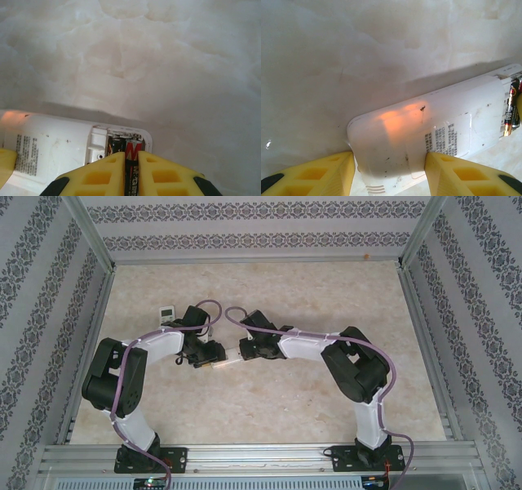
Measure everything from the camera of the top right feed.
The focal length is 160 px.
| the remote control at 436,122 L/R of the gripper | Right |
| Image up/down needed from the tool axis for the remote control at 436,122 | Up |
